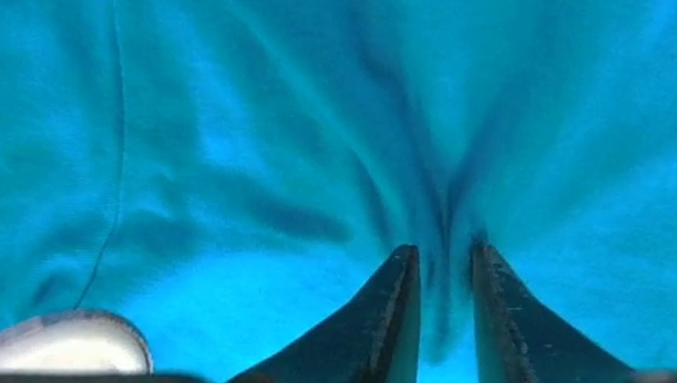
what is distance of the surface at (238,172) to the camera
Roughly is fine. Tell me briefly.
Approximately 6 inches.
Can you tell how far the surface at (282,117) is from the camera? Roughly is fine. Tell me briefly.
6 inches from the camera.
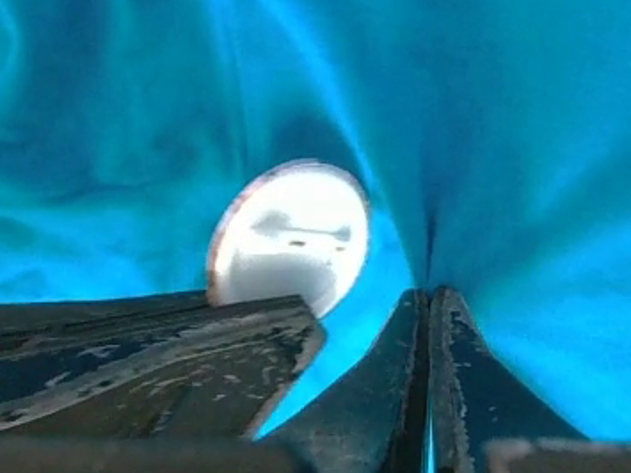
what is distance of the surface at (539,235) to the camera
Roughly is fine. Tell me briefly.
Approximately 6 inches.
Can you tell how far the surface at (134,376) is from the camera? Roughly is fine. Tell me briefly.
6 inches from the camera.
